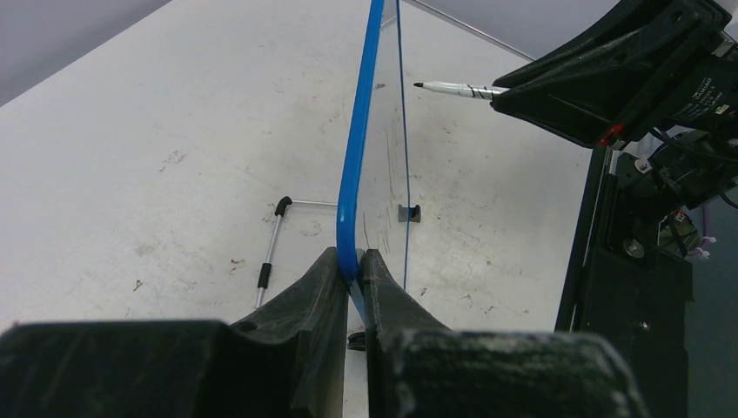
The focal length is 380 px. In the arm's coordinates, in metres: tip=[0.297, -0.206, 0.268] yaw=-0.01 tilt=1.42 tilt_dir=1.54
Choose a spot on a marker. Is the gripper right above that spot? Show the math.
Marker: at (467, 91)
Where the gripper would land: (313, 362)
Gap right in the picture: about 0.087 m
Gap up in the picture: about 0.161 m
Picture right, in the arm's axes = (cos(yaw), sin(yaw)) = (cos(-0.01), sin(-0.01)) = (1.000, -0.010)
Picture up, in the arm's axes = (-sin(yaw), cos(yaw)) = (0.010, 1.000)
Move = gap right * picture right + gap up * picture up = 0.087 * (1.000, -0.010) + 0.161 * (0.010, 1.000) = (0.089, 0.160) m
New position = tip + move = (0.297, -0.206) + (0.089, 0.160) = (0.386, -0.046) m
Length of the move = sqrt(0.089^2 + 0.160^2) = 0.183 m
Lined up (within 0.02 m)? 0.183 >= 0.02, so no
